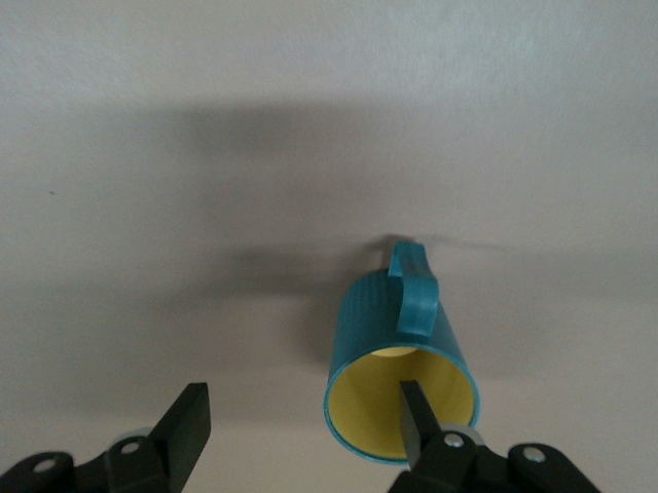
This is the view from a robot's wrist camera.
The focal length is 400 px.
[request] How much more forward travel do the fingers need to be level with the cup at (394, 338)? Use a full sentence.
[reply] The along-axis distance from the fingertips to the cup at (394, 338) works out to 4.1 cm.
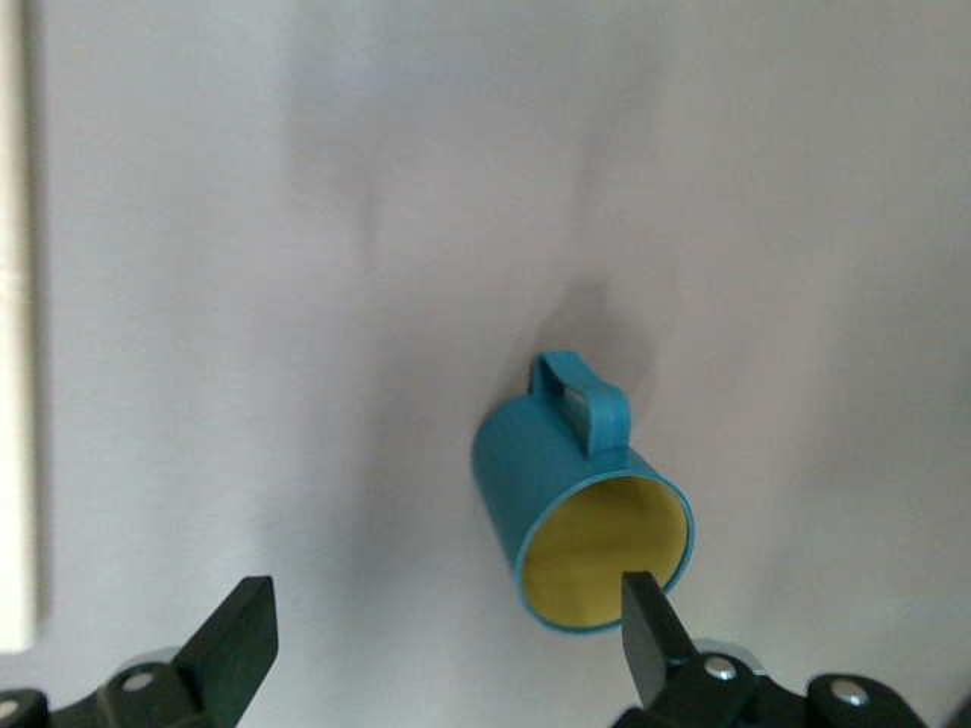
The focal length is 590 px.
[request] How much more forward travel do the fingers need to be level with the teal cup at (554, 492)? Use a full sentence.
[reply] The along-axis distance from the fingertips to the teal cup at (554, 492) works out to 5.7 cm.
